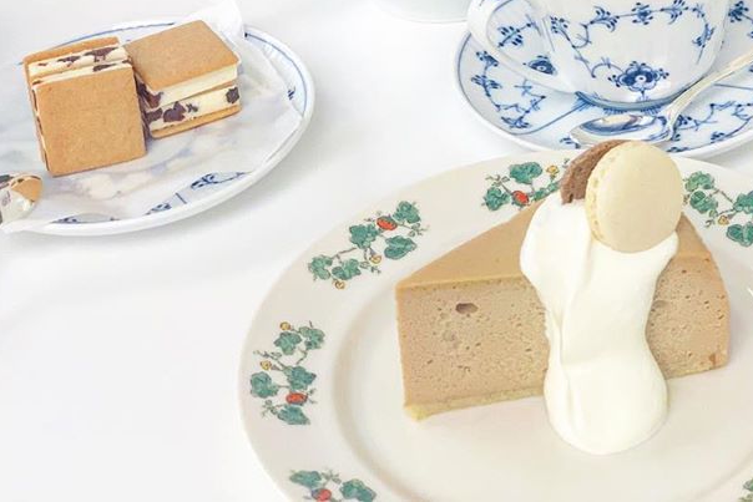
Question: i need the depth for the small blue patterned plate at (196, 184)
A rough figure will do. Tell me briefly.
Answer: 35 inches, roughly.

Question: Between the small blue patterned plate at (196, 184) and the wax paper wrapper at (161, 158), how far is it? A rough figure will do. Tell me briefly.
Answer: Best guess: 1 inch.

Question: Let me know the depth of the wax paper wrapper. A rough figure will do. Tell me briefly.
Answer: That's 36 inches.

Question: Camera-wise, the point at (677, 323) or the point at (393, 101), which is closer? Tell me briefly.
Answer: The point at (677, 323), it seems.

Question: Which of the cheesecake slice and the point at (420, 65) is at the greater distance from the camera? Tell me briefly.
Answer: I'd go with the point at (420, 65).

